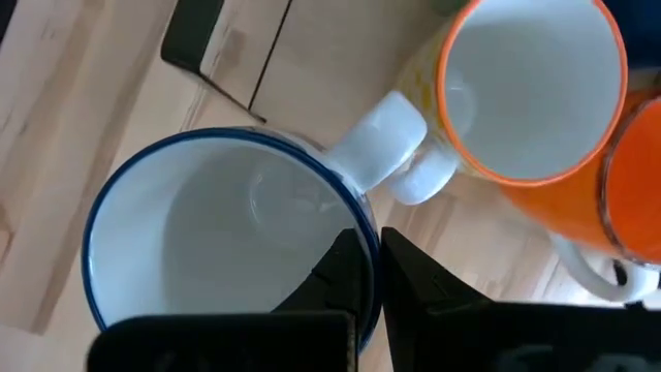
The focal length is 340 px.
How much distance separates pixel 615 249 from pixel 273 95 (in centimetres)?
20.8

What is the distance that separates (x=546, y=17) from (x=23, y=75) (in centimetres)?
33.4

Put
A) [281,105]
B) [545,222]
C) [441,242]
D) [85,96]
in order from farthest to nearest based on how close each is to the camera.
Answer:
[441,242]
[85,96]
[281,105]
[545,222]

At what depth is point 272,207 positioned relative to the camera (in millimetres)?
140

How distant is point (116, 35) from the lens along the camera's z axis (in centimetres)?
24.7

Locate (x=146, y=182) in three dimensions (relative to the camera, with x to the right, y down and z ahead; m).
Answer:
(-0.060, -0.001, 0.106)

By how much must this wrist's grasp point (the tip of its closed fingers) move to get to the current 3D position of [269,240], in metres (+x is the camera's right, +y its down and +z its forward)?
(-0.039, 0.004, 0.032)

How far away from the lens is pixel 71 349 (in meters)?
0.265

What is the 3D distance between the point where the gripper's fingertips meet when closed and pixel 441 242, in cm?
21.3

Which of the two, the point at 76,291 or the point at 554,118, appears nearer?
the point at 554,118

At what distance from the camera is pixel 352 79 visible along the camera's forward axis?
0.231 meters

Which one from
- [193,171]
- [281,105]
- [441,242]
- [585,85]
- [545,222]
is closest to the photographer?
[193,171]

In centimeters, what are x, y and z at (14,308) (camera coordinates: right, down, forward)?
(-24.7, 9.3, 25.5)

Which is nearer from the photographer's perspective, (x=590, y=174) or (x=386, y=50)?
(x=590, y=174)

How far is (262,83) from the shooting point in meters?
0.223

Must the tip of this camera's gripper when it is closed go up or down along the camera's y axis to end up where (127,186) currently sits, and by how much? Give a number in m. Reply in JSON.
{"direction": "up", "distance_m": 0.019}

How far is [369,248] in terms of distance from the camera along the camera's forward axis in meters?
0.089

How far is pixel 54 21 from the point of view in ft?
0.789

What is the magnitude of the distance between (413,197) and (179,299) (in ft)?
0.349

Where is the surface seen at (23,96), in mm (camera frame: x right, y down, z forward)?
(-229, -66, 242)

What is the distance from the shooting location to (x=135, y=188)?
0.104 metres

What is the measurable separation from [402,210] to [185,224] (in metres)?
0.203

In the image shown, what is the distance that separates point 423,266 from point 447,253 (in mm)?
244

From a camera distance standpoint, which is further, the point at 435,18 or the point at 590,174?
the point at 435,18

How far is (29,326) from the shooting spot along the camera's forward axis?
258 millimetres

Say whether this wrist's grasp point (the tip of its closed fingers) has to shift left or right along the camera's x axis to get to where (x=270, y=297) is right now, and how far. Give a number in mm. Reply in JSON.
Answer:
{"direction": "left", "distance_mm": 37}

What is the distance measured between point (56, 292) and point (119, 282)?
219 mm
